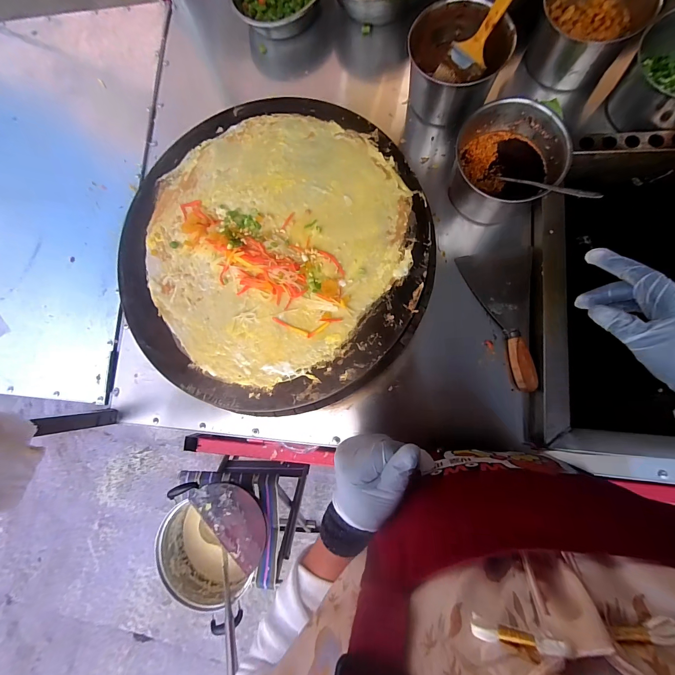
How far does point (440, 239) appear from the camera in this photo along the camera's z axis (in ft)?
2.073

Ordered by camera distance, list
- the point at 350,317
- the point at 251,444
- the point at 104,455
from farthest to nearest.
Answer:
the point at 104,455 > the point at 251,444 > the point at 350,317

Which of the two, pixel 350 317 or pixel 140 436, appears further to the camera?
pixel 140 436

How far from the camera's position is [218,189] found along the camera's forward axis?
45.1 centimetres

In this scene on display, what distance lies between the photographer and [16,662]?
1.490 metres

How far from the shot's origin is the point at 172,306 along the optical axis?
0.446 metres

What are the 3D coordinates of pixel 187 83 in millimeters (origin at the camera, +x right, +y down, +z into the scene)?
(-314, -531, 668)

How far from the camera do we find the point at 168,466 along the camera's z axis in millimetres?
1496

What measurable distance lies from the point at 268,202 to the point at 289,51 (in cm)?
43.2

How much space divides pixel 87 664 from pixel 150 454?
0.977 meters

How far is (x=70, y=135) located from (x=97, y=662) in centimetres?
213.3

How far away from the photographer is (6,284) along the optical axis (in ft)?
2.010

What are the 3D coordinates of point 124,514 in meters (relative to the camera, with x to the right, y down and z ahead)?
(-1.012, 0.840, 1.514)

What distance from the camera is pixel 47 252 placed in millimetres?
619

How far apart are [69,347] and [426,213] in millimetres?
679

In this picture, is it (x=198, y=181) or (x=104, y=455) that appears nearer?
(x=198, y=181)

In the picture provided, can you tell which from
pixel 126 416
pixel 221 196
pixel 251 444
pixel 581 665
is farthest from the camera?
pixel 251 444

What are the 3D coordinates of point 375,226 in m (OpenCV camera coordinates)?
(0.049, -0.143, 0.411)

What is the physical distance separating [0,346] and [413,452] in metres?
0.761

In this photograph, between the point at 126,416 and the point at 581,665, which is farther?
the point at 126,416

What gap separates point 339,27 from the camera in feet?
2.025

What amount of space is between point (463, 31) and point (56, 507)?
7.569ft

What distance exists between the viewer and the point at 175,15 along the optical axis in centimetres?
64.2
